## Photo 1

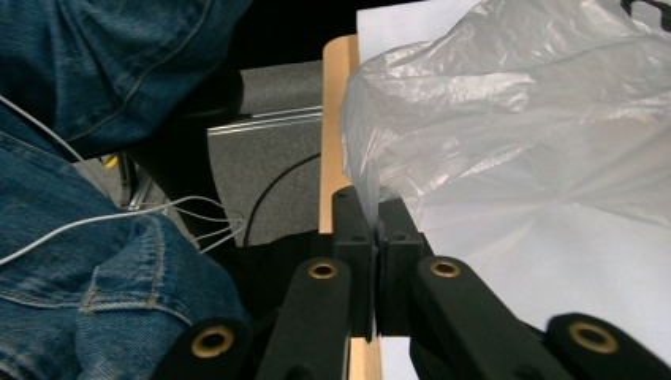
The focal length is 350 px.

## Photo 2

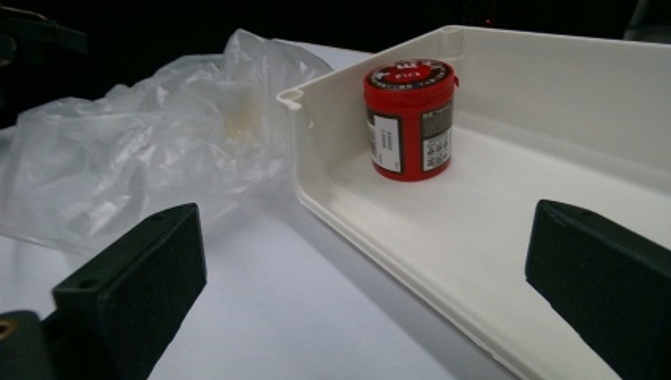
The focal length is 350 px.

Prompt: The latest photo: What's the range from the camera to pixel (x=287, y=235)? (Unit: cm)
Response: 24 centimeters.

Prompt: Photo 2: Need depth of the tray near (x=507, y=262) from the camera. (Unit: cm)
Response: 20 centimeters.

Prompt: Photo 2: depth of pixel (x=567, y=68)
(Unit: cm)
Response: 25 centimeters.

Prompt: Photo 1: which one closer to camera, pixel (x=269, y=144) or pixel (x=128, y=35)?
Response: Pixel (x=128, y=35).

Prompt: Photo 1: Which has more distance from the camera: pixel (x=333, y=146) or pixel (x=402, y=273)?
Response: Pixel (x=333, y=146).

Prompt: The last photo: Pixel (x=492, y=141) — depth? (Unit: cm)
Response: 30 centimeters.

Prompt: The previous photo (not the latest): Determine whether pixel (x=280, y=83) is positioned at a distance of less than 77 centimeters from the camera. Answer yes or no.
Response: No.

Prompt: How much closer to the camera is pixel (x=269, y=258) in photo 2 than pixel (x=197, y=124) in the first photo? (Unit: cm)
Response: 10 centimeters.

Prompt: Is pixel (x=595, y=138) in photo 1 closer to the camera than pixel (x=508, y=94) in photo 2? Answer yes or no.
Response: Yes.

